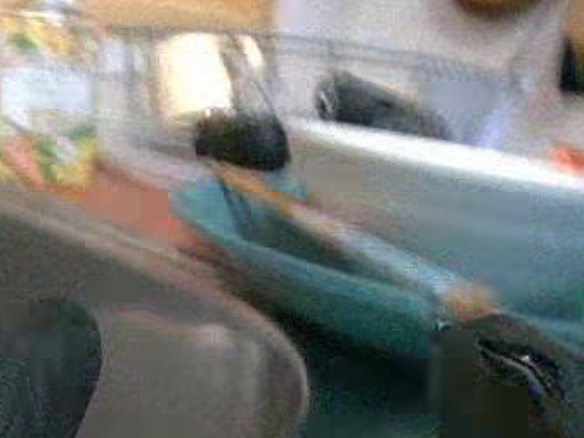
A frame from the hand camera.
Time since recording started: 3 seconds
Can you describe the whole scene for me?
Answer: The photo is quite blurred, with a teal container in the middle and a large pale, curved-edged surface behind it on the right. A greyish-brown rounded shape fills the lower left, and something with a colourful pattern sits at the upper left. Dark objects appear near the top and in the bottom corners.
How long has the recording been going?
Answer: It has been going for 3 seconds.
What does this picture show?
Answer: It is a blurry close view of a teal, open container among other household-looking items, with dark objects near the edges.
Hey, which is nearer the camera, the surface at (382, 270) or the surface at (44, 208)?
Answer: The closer one is the surface at (382, 270).
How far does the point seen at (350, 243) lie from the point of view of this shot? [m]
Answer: It's roughly 0.277 m from the lens.
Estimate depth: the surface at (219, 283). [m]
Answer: The depth is 0.335 m.
